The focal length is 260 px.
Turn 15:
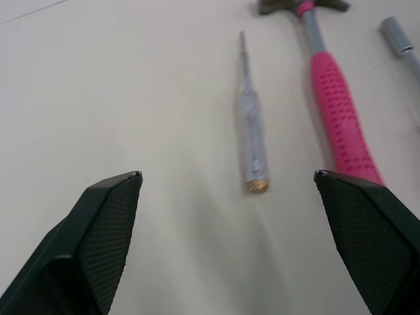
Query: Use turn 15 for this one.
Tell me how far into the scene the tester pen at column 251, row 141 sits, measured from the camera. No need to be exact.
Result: approximately 0.16 m
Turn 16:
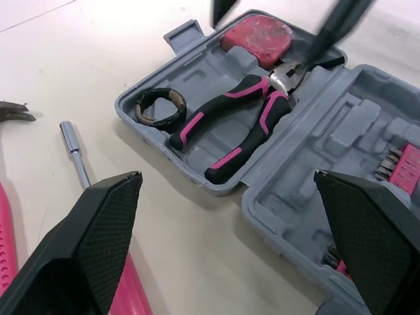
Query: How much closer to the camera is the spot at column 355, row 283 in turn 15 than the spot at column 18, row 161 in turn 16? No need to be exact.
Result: 0.14 m
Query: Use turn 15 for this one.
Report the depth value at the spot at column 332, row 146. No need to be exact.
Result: approximately 0.15 m
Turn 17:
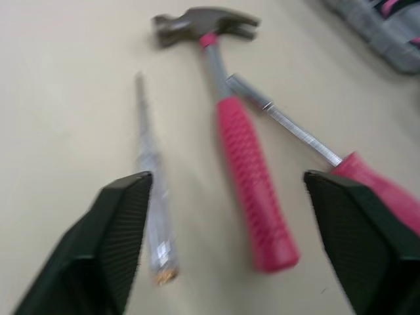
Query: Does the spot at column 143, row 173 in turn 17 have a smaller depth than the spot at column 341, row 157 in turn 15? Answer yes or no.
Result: yes
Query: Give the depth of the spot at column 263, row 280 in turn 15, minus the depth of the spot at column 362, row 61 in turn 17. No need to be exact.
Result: -0.08 m
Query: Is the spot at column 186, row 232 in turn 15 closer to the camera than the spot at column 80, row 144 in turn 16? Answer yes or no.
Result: yes
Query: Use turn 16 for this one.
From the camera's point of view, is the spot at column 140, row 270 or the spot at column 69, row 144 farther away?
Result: the spot at column 69, row 144
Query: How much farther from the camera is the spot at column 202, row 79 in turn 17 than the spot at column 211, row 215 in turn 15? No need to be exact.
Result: 0.05 m
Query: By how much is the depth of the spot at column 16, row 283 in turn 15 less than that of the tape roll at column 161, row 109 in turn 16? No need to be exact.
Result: 0.17 m
